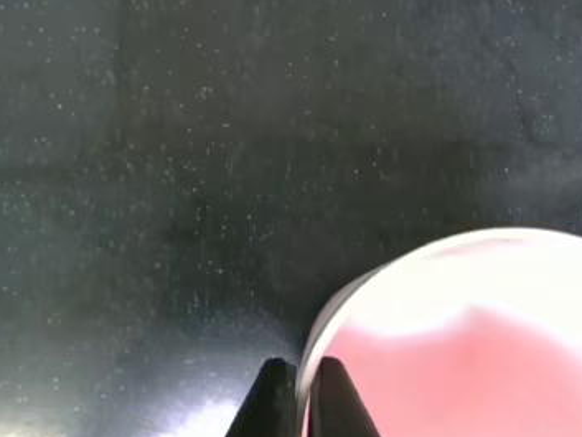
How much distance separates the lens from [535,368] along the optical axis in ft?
0.434

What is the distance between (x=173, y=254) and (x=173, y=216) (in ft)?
0.038

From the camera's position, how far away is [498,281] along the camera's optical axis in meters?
0.133

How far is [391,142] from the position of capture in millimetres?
182

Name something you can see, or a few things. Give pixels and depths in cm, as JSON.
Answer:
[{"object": "pale pink plastic cup", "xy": [533, 376], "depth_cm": 13.2}]

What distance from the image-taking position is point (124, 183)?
6.27 inches

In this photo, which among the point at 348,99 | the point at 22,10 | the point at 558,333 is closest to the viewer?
the point at 558,333

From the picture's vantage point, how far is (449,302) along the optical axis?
14.8cm

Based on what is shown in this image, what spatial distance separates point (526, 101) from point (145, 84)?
0.443 ft

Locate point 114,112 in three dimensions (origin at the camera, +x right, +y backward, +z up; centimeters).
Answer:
(-5.3, -15.9, 3.2)

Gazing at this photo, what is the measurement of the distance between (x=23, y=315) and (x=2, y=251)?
0.019m

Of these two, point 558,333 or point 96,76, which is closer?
point 558,333

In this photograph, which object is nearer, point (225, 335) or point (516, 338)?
point (516, 338)

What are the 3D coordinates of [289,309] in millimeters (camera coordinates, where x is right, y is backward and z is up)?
(-1, -170, -29)

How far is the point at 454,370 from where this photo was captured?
0.147m

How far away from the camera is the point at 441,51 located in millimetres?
190

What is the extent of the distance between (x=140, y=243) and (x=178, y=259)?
1.2cm

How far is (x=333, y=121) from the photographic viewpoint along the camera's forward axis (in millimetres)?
177
